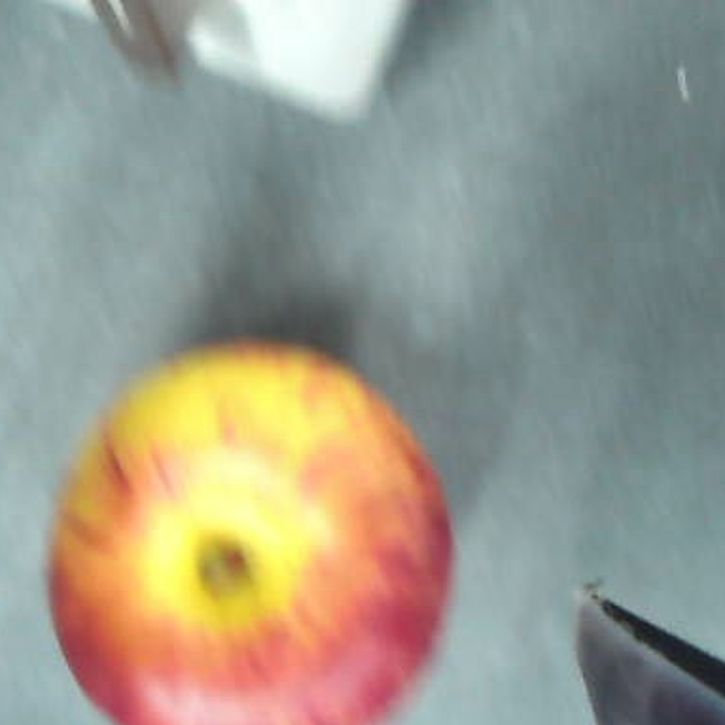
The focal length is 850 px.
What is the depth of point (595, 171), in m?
0.200
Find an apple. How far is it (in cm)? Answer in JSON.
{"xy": [252, 557], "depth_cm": 13.7}
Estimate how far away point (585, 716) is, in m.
0.203
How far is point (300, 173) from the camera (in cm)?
19.8
